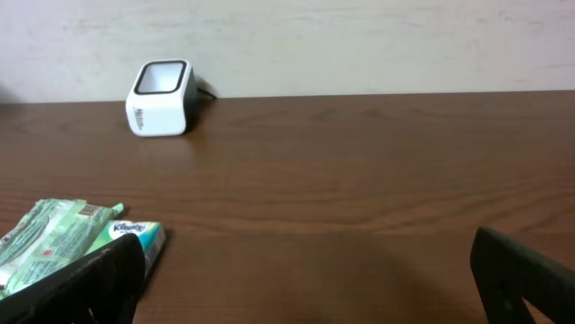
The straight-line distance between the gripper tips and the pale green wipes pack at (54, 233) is 0.297 meters.
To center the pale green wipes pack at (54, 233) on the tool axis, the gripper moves 0.223 meters to the left and 0.120 meters down.
